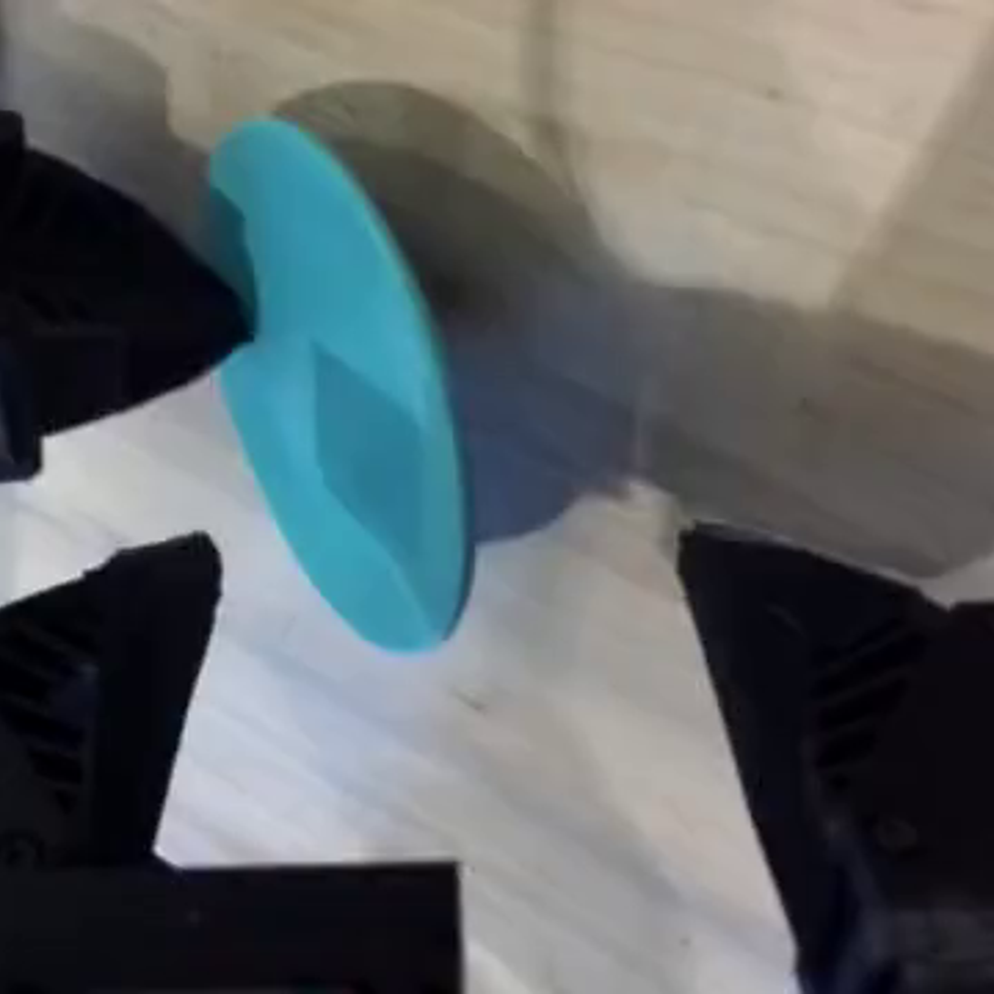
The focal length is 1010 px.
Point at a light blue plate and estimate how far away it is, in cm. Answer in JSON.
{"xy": [335, 385], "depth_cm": 21.7}
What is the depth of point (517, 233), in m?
0.202
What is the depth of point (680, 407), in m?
0.206
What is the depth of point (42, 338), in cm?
19.5
